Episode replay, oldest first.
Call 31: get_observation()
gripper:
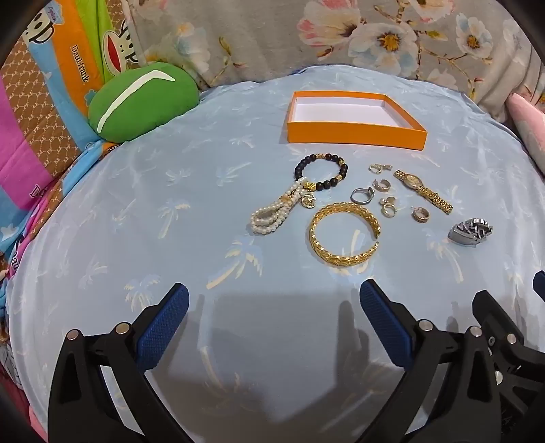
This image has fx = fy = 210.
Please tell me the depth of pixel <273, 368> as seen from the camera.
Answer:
About 100 mm from the camera.
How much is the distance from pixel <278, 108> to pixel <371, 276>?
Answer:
Just about 384 mm.
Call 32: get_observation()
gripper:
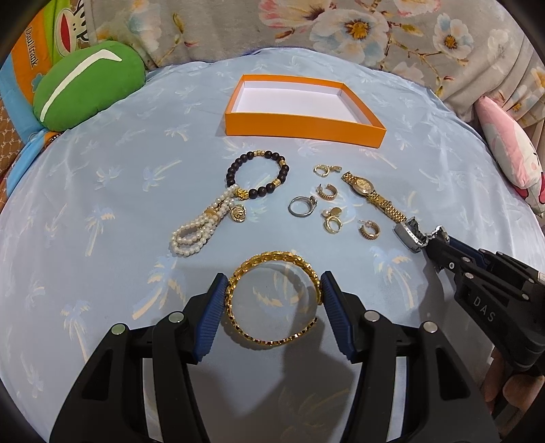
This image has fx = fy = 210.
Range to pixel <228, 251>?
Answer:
Around 146 mm.
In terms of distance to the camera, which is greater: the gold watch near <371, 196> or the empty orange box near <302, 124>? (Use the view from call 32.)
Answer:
The empty orange box, it's more distant.
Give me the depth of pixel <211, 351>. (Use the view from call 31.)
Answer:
109 mm or so.
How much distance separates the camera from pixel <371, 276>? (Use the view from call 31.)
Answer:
Close to 132 mm.
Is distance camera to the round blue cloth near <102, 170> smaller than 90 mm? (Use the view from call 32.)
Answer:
no
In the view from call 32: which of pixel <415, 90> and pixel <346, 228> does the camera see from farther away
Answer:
Pixel <415, 90>, by depth.
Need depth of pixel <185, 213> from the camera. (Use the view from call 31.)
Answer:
About 201 mm.
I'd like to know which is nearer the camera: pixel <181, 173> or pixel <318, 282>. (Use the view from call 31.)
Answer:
Should be pixel <318, 282>.
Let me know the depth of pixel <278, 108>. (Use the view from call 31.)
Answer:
Depth: 394 mm.
